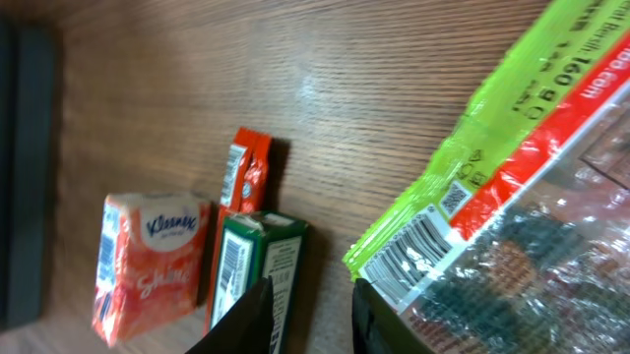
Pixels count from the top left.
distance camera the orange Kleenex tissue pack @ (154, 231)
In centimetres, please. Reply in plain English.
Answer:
The estimated depth of the orange Kleenex tissue pack @ (154, 231) from the camera is 15.9 centimetres.
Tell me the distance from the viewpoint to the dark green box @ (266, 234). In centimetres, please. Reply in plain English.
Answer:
The estimated depth of the dark green box @ (266, 234) from the camera is 13.2 centimetres.
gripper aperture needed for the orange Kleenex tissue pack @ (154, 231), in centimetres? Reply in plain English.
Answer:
The true width of the orange Kleenex tissue pack @ (154, 231) is 5.3 centimetres.
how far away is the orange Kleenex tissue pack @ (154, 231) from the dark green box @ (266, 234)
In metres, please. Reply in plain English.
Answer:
The segment joining the dark green box @ (266, 234) and the orange Kleenex tissue pack @ (154, 231) has a length of 0.066 metres.
